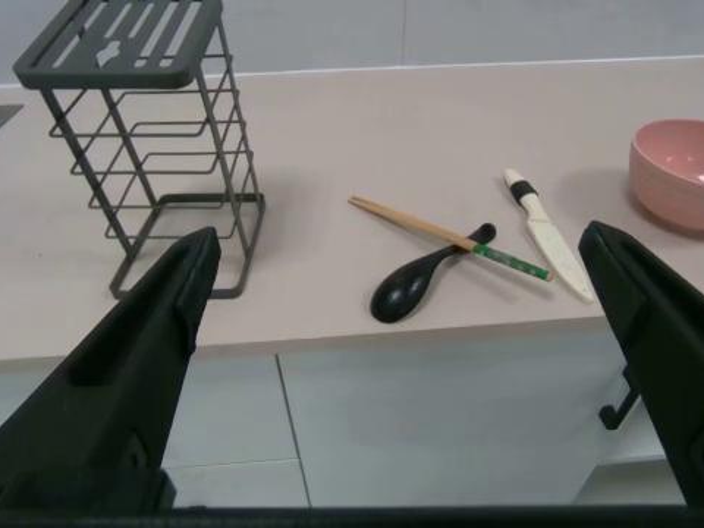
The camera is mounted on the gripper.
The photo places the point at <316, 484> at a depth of 59.8 centimeters.
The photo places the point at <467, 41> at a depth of 82.7 centimeters.
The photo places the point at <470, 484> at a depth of 62.4 centimeters.
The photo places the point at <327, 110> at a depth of 72.4 centimeters.
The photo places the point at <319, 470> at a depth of 57.0 centimeters.
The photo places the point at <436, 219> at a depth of 50.6 centimeters.
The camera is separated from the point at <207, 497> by 61.5 centimeters.
